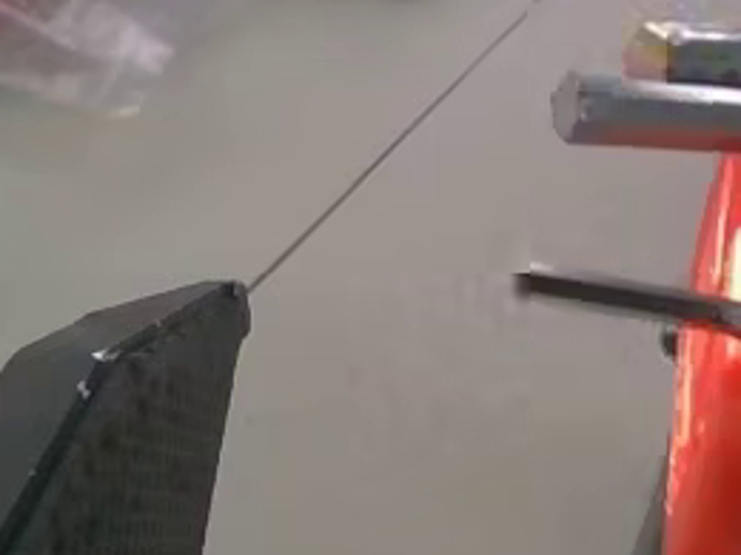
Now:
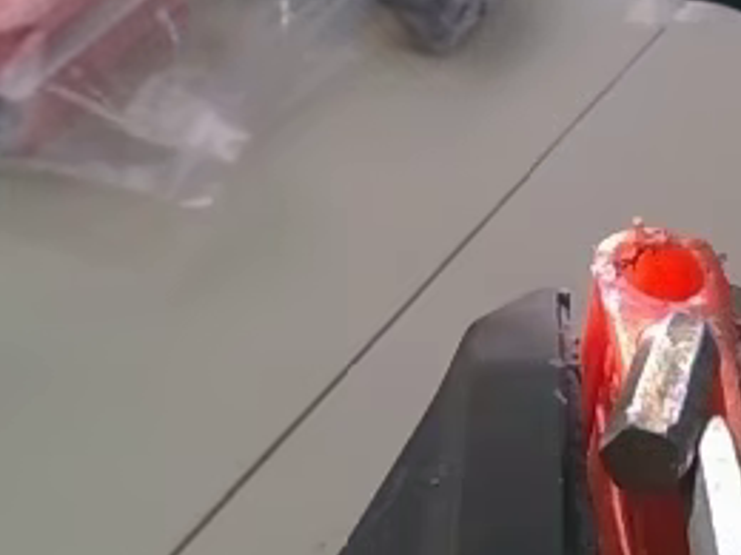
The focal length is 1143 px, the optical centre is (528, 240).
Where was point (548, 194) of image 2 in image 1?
[462, 113]
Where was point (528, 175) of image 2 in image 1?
[443, 95]
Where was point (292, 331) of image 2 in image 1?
[217, 232]
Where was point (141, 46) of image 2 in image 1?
out of view
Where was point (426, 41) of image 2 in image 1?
out of view
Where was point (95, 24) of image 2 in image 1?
out of view
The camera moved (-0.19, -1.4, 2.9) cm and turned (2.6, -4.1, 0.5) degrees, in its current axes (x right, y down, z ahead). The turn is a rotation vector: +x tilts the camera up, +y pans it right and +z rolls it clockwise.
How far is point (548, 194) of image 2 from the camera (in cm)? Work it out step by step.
Match in image 1: (462, 113)
Lens distortion: small
Without the rotation = (462, 113) rotated by (-2.6, 4.1, -0.5) degrees = (543, 166)
Parallax in y = 166 − 194 = -28 px
Pixels from centre = 166 − 240 = -74 px
Depth = (focal length × move down − pixels from centre × move ahead) ÷ parallax = (1143 × (-1.4) − (-74) × 2.9) ÷ (-28) = (-1600.2 − (-214.6)) ÷ (-28) = -1385.6 ÷ (-28) = 49.5 cm
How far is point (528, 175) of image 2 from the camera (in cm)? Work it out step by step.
Match in image 1: (443, 95)
Lens distortion: small
Without the rotation = (443, 95) rotated by (-2.6, 4.1, -0.5) degrees = (524, 148)
Parallax in y = 148 − 175 = -27 px
Pixels from centre = 148 − 240 = -92 px
Depth = (focal length × move down − pixels from centre × move ahead) ÷ parallax = (1143 × (-1.4) − (-92) × 2.9) ÷ (-27) = (-1600.2 − (-266.8)) ÷ (-27) = -1333.4 ÷ (-27) = 49.4 cm
